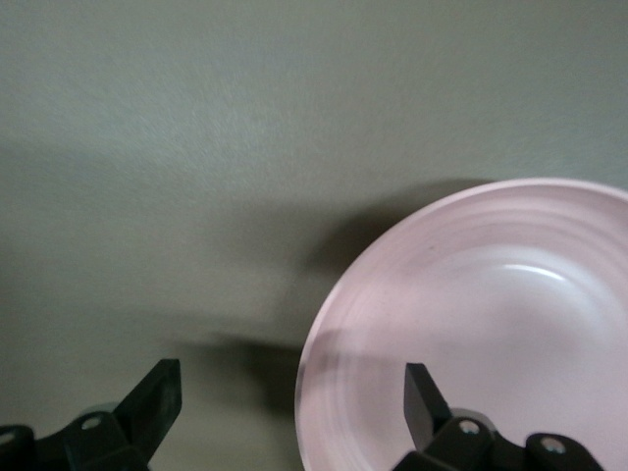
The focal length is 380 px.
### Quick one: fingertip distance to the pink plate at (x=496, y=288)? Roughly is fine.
approx. 10 centimetres

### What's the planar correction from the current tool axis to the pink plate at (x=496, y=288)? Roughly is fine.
right 9 centimetres and up 4 centimetres

